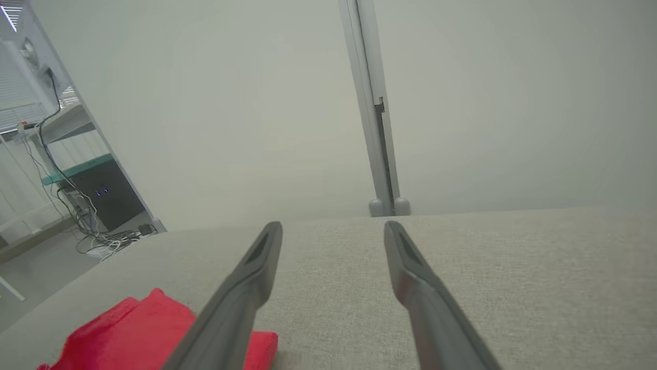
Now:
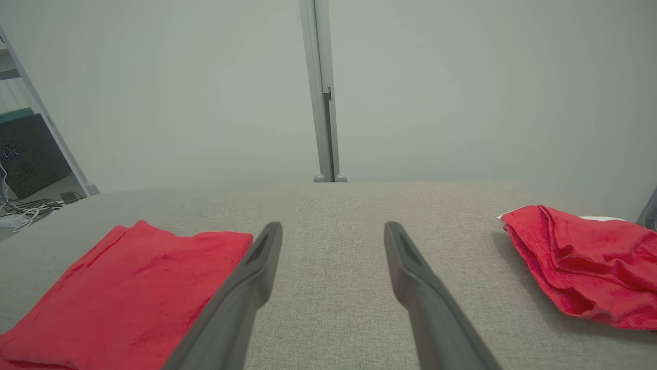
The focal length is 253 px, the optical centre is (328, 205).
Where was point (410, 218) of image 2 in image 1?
[533, 293]
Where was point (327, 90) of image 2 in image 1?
[379, 101]
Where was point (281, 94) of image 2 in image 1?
[326, 113]
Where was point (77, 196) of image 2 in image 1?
[152, 227]
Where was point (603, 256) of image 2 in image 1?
out of view
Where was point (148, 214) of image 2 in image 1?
[176, 270]
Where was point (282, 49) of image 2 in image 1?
[323, 62]
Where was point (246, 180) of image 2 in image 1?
[295, 209]
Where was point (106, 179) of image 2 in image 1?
[169, 214]
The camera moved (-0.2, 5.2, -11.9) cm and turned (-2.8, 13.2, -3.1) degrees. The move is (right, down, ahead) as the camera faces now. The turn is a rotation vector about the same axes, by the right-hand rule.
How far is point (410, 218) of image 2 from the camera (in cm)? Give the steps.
In image 1: (533, 293)
Lens distortion: small
Without the rotation = (533, 293) rotated by (2.8, -13.2, 3.1) degrees = (445, 276)
Parallax in y = 276 - 218 = 58 px
Pixels from centre = 276 - 205 = 71 px
Depth = (focal length × move down - pixels from centre × move ahead) / parallax = (253 × 5.2 - 71 × (-11.9)) / 58 = (1315.6 - (-844.9)) / 58 = 2160.5 / 58 = 37.2 cm
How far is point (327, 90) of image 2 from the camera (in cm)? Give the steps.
In image 1: (379, 101)
Lens distortion: small
Without the rotation = (379, 101) rotated by (2.8, -13.2, 3.1) degrees = (326, 90)
Parallax in x = 326 - 327 = -1 px, too small to triangulate
Depth ≈ 72.0 cm
